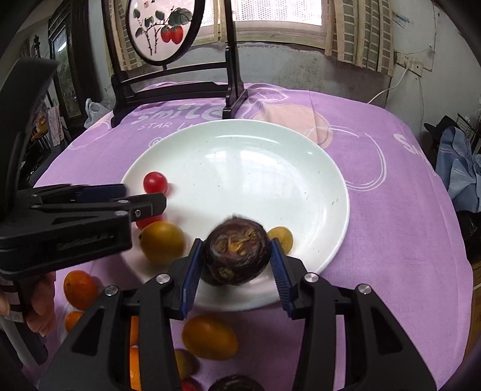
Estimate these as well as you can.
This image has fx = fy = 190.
required jaw opening for the dark brown round fruit at (236,249) (centimetres) = 4
farther from camera (the yellow fruit at (162,241) vs the white dish at (264,173)) = white dish
